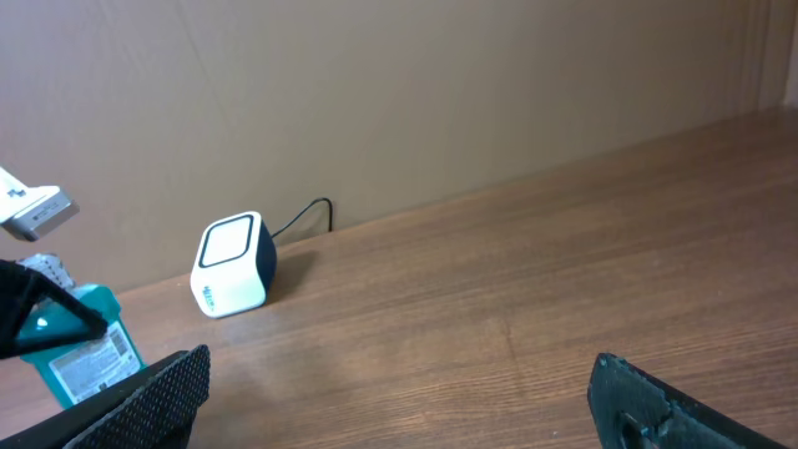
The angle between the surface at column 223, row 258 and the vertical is 74 deg.
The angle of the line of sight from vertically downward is 65 deg.
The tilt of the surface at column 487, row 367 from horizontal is 0 deg.
